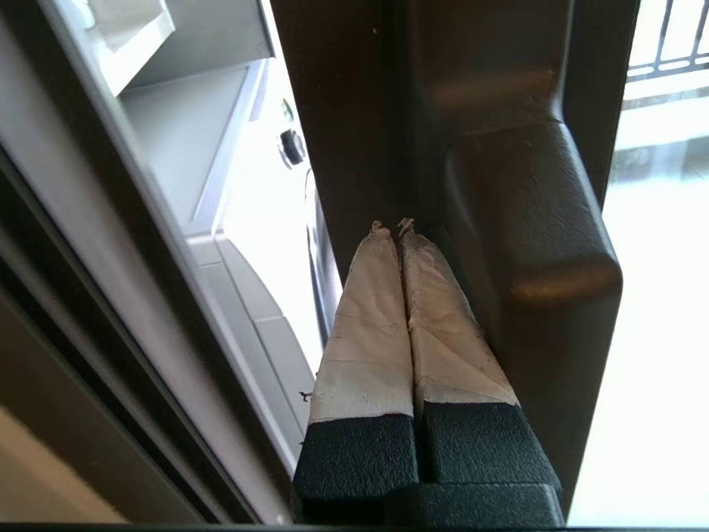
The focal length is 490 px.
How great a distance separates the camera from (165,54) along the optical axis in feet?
3.541

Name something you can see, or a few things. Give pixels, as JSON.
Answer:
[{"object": "latch handle", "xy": [527, 222]}]

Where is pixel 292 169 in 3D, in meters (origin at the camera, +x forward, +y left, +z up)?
(0.756, 0.096, 0.147)

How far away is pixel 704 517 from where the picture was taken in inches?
37.26

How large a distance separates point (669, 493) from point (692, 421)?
0.196 meters

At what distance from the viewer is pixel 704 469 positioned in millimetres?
1032

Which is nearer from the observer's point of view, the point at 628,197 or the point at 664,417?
the point at 664,417

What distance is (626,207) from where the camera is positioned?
66.94 inches

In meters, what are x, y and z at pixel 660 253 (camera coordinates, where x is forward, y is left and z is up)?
(1.517, -0.947, 0.037)

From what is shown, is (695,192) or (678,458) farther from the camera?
(695,192)

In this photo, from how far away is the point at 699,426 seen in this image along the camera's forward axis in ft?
3.618

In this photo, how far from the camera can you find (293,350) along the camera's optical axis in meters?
0.562

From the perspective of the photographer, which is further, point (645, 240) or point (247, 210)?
point (645, 240)

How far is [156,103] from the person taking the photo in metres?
0.916

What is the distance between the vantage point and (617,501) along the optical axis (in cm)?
101.6

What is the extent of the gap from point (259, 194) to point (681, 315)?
1268 millimetres

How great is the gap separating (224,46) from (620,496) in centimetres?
128.0

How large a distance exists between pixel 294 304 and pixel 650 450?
95.5 centimetres
